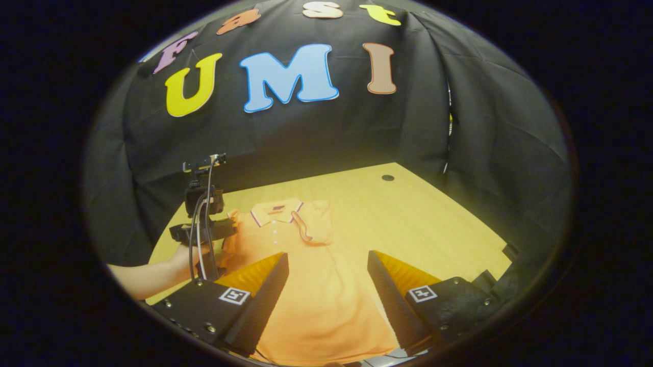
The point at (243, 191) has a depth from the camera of 25 inches.
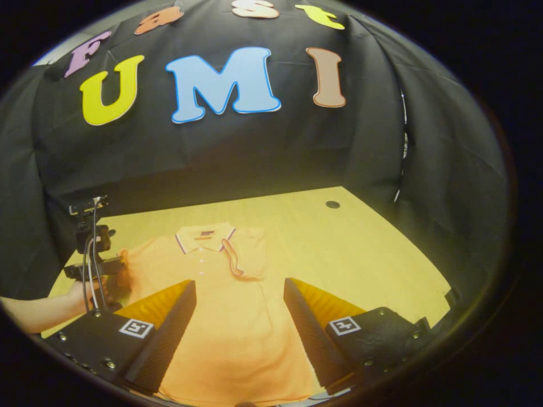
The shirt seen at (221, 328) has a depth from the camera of 9 inches.
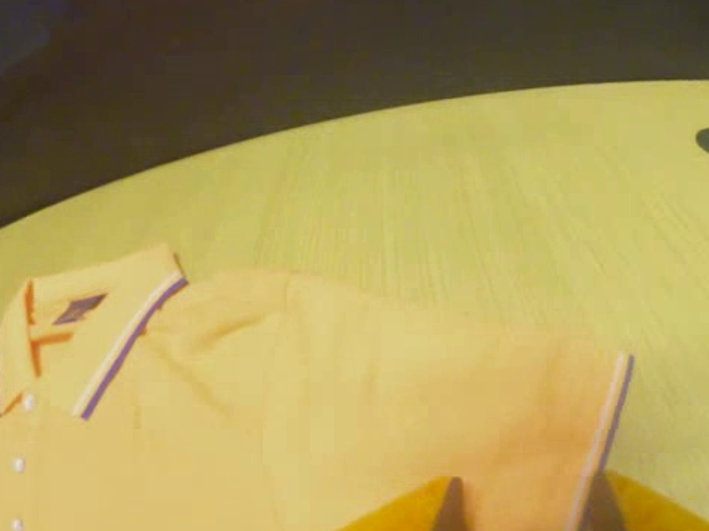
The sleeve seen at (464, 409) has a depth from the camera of 6 inches.
